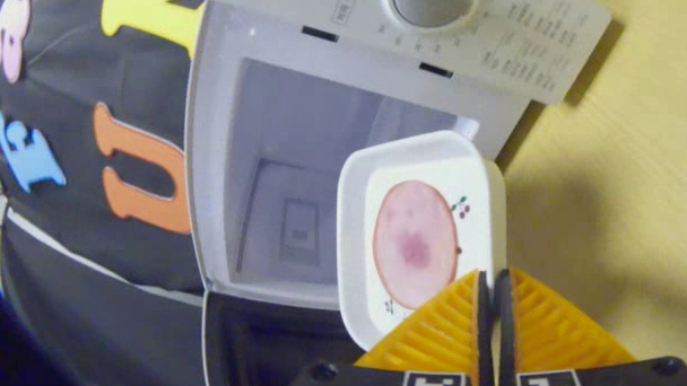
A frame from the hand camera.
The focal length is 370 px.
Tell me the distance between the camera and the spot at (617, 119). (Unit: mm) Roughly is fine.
approx. 164 mm
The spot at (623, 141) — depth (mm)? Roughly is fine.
approx. 160 mm
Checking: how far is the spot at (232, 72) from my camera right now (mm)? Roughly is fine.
approx. 218 mm
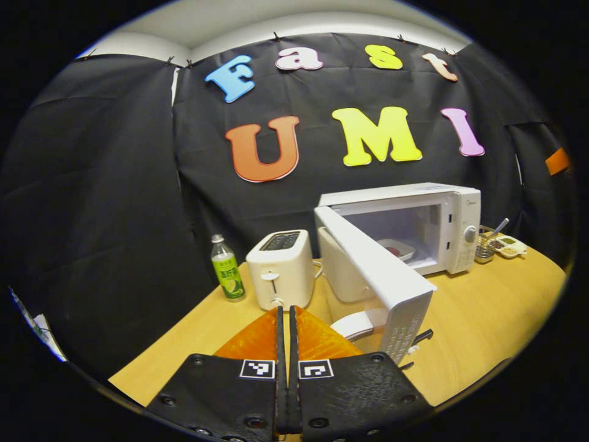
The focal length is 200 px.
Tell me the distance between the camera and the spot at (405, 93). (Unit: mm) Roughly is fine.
approx. 602 mm
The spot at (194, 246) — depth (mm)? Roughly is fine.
approx. 716 mm
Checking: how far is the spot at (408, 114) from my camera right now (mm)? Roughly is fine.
approx. 622 mm
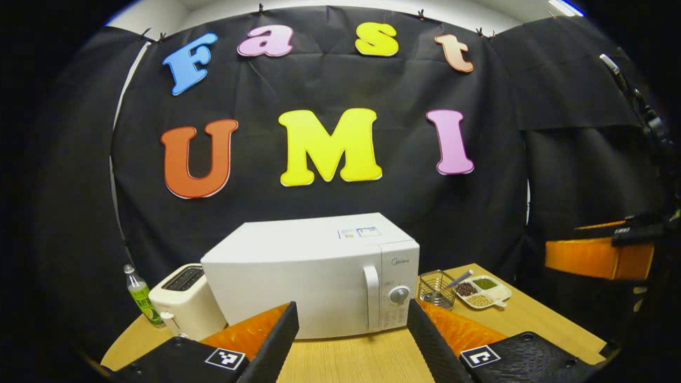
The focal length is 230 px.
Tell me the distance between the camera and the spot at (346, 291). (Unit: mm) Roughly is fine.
approx. 354 mm
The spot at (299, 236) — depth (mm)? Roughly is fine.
approx. 439 mm
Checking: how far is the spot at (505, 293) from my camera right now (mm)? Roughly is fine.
approx. 415 mm
